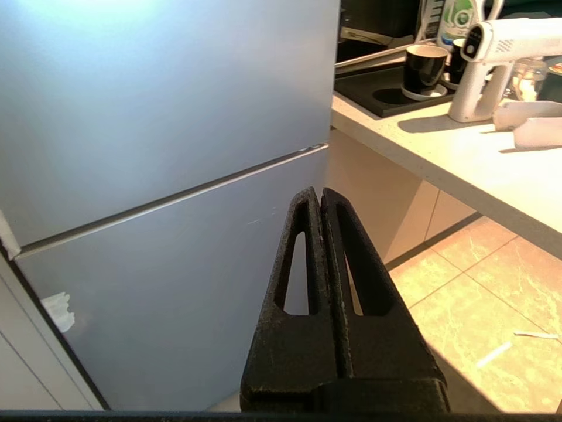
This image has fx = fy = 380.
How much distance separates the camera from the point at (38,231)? About 57.2 cm
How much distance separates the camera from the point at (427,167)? About 65.9 cm
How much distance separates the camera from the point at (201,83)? About 58.7 cm
